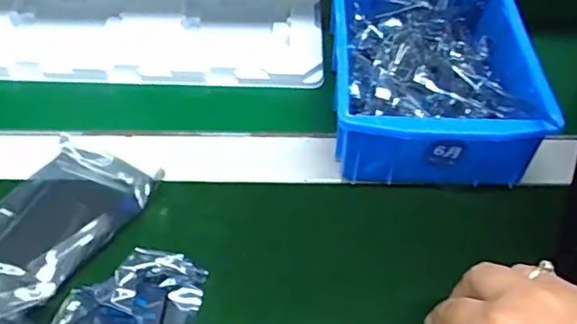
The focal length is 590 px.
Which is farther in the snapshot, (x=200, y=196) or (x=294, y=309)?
(x=200, y=196)

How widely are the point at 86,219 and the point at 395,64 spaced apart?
23.0 cm

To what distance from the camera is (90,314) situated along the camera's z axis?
32.4 cm

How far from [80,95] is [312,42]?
19.2 centimetres

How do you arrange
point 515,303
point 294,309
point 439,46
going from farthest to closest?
1. point 439,46
2. point 294,309
3. point 515,303

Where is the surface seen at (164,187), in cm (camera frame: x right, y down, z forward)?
(-8.1, 1.7, 38.9)

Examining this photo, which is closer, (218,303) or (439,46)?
(218,303)

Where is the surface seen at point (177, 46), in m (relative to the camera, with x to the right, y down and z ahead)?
(-0.088, -0.093, 0.478)

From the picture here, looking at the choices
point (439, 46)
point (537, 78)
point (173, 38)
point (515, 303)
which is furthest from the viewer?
point (173, 38)

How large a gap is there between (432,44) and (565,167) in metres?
0.128

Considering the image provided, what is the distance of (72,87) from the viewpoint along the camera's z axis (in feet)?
1.577

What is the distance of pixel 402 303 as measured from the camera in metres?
0.342

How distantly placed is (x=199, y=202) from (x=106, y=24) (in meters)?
0.201

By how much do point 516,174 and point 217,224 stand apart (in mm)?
196

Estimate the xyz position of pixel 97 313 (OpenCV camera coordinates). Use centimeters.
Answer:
(-10.4, 8.3, 32.4)

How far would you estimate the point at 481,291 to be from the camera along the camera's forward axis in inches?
11.05

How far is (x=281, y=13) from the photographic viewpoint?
1.668 feet

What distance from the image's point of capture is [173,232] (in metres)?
0.370

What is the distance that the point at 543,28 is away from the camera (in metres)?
0.541

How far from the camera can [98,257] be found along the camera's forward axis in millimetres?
350

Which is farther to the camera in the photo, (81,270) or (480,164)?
(480,164)

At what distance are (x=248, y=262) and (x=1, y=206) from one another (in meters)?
0.158

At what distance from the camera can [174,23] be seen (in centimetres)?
49.8
